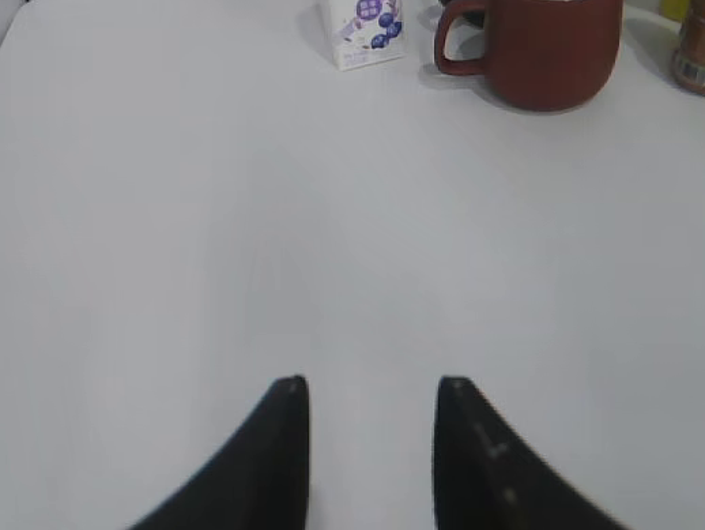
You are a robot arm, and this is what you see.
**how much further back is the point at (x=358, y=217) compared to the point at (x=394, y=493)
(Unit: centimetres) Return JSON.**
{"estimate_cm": 11.2}

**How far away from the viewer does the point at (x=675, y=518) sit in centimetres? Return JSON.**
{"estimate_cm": 28.0}

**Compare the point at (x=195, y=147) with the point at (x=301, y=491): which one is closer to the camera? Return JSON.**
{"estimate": "point at (x=301, y=491)"}

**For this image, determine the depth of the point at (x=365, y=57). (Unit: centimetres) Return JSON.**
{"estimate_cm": 50.6}

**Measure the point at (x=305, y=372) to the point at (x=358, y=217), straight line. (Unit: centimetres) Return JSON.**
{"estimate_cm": 11.1}

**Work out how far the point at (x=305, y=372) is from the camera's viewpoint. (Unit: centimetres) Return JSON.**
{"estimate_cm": 34.1}

